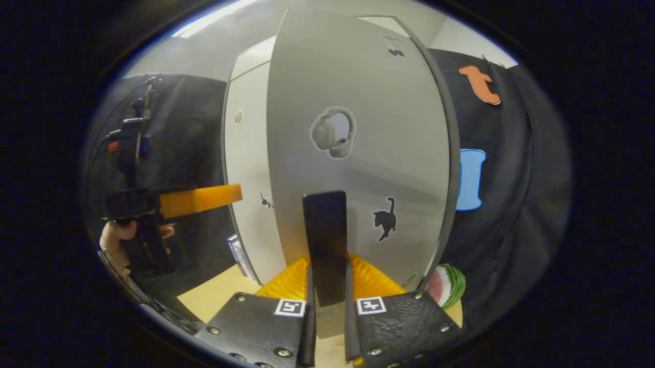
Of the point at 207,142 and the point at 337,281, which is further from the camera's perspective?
the point at 207,142

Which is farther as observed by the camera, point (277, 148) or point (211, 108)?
point (211, 108)

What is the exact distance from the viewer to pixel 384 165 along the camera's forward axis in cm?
14.5

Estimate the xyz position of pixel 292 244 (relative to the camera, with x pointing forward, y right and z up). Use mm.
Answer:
(129, -30, -54)

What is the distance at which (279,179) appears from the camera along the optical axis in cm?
12.1

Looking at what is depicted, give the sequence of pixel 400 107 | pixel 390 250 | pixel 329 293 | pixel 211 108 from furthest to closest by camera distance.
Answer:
pixel 211 108 > pixel 390 250 > pixel 400 107 > pixel 329 293

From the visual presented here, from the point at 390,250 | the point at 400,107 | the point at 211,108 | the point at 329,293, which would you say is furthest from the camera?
the point at 211,108

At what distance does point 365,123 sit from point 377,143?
2.3 cm

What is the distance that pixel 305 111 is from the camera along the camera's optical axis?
0.120 m

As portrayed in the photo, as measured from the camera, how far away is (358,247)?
154mm

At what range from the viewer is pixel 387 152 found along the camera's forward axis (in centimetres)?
14.3

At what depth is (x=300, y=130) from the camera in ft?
0.400

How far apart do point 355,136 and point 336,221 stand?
0.269 ft

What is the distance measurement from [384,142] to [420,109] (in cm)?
6.9

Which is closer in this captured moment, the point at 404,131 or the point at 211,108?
the point at 404,131

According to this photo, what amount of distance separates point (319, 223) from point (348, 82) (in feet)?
0.461

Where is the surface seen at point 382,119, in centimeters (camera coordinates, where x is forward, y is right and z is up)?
(13.7, 5.1, 7.3)

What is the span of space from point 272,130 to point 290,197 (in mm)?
61

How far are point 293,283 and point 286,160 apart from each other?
0.102 meters

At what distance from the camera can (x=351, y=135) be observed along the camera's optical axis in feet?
0.440

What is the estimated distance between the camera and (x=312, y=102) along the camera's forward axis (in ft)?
0.392

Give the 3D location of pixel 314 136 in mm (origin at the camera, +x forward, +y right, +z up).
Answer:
(126, -11, 47)

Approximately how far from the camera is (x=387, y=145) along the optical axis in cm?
14.2
